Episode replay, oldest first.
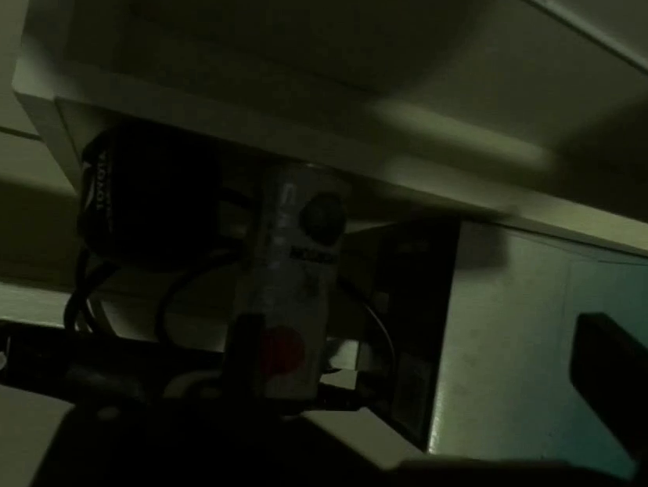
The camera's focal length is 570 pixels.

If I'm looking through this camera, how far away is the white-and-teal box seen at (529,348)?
26.5cm.
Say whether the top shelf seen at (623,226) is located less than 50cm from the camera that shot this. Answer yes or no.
Yes.
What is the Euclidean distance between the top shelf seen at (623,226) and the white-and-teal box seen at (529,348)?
7.2cm.
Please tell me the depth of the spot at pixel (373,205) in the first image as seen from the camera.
28.8cm.
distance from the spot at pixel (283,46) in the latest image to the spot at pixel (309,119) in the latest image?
8.6cm.
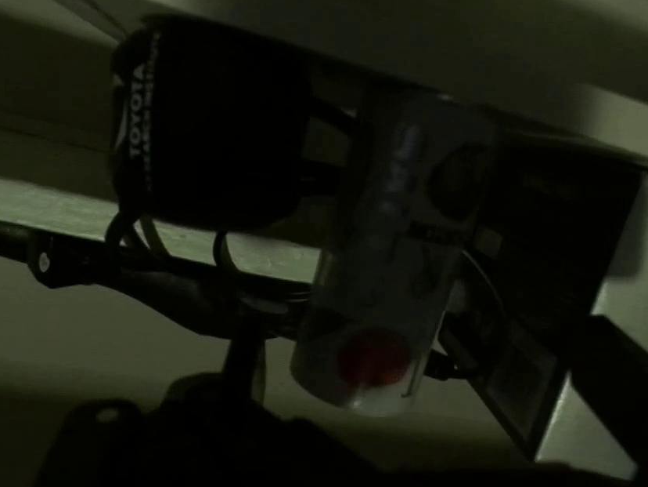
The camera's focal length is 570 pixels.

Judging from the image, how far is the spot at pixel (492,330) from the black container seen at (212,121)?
16.8cm.
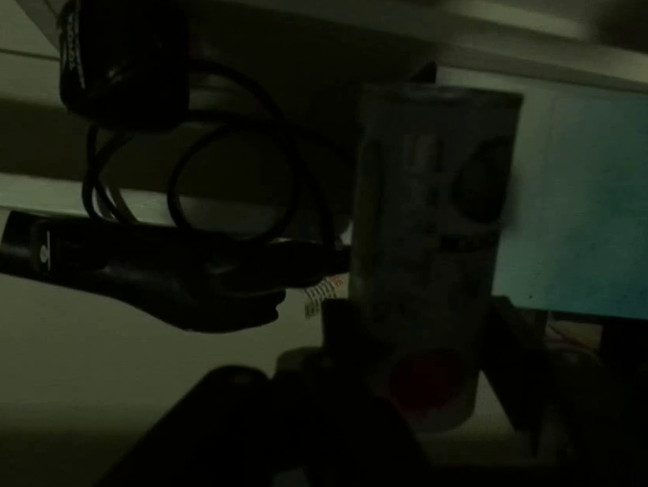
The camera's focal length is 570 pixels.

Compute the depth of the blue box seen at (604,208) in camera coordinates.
27.8cm.
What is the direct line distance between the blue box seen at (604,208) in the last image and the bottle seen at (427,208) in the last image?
17.6cm.
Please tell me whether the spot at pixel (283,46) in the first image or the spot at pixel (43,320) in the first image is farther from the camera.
The spot at pixel (283,46) in the first image.
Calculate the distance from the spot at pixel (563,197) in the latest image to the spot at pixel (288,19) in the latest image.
15.0cm.
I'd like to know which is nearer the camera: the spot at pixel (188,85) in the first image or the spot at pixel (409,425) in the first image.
The spot at pixel (409,425) in the first image.
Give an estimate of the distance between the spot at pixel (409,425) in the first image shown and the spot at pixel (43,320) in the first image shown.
19.8cm.
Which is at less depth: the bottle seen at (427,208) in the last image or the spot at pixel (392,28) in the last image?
The bottle seen at (427,208) in the last image.
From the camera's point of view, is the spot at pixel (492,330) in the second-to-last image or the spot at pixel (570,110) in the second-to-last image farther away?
The spot at pixel (492,330) in the second-to-last image.
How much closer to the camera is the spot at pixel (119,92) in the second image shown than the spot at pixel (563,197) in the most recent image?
13.6cm.
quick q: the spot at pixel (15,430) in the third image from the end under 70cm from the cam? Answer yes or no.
Yes.
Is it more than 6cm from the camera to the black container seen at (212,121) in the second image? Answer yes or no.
Yes.
